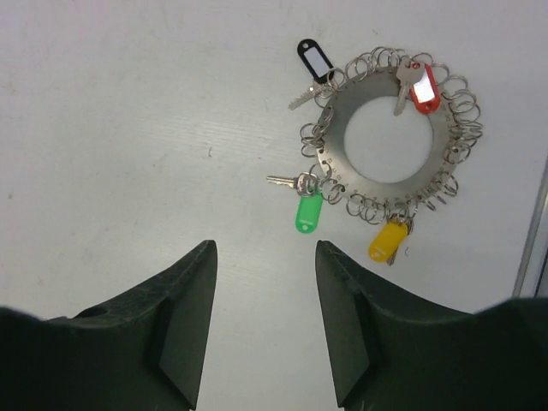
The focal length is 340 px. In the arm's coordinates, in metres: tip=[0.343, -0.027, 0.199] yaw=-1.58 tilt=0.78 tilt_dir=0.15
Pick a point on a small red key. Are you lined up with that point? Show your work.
Small red key: at (425, 94)
Where the gripper would land if lowered vertically: (298, 202)
Gap right in the image ≈ 0.119 m
Gap up in the image ≈ 0.106 m
Image right, in the arm's axes = (cos(yaw), sin(yaw)) = (cos(-1.58), sin(-1.58)) = (-0.009, -1.000)
Image up, in the arm's axes = (-sin(yaw), cos(yaw)) = (1.000, -0.009)
Move = gap right × image right + gap up × image up = 0.119 × (-0.009, -1.000) + 0.106 × (1.000, -0.009) = (0.105, -0.120) m
New position = tip + move = (0.343, -0.027) + (0.105, -0.120) = (0.448, -0.147) m
Distance to move = √(0.105² + (-0.120)²) = 0.159 m
Lined up (within 0.02 m)? 0.159 ≥ 0.02, so no
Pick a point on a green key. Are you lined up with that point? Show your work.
Green key: at (309, 210)
Where the gripper would land if lowered vertically: (298, 202)
Gap right in the image ≈ 0.012 m
Gap up in the image ≈ -0.008 m
Image right, in the arm's axes = (cos(yaw), sin(yaw)) = (cos(-1.58), sin(-1.58)) = (-0.009, -1.000)
Image up, in the arm's axes = (-sin(yaw), cos(yaw)) = (1.000, -0.009)
Move = gap right × image right + gap up × image up = 0.012 × (-0.009, -1.000) + (-0.008) × (1.000, -0.009) = (-0.008, -0.012) m
New position = tip + move = (0.343, -0.027) + (-0.008, -0.012) = (0.335, -0.039) m
Distance to move = √((-0.008)² + (-0.012)²) = 0.014 m
Lined up (within 0.02 m)? 0.014 < 0.02, so yes
